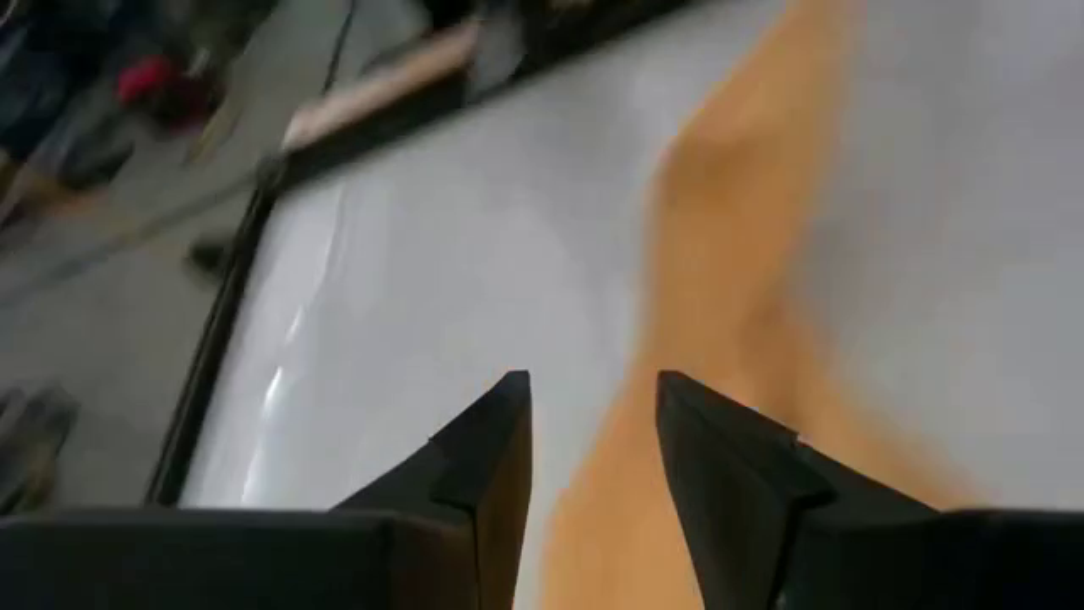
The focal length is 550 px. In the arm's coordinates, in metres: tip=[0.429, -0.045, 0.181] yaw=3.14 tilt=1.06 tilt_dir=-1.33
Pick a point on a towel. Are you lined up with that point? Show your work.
Towel: pixel (744, 221)
Where the gripper would land if lowered straight down: (738, 589)
Offset right in the image ~ 0.049 m
Offset up in the image ~ 0.208 m
Image right, in the arm's axes = (cos(yaw), sin(yaw)) = (cos(3.14), sin(3.14)) = (-1.000, 0.002)
Image up, in the arm's axes = (-sin(yaw), cos(yaw)) = (-0.002, -1.000)
Move = offset right * image right + offset up * image up = 0.049 * (-1.000, 0.002) + 0.208 * (-0.002, -1.000) = (-0.049, -0.208) m
New position = tip + move = (0.429, -0.045) + (-0.049, -0.208) = (0.380, -0.253) m
Distance to move = sqrt((-0.049)**2 + (-0.208)**2) = 0.214 m
Lined up (within 0.02 m)? 0.214 >= 0.02, so no
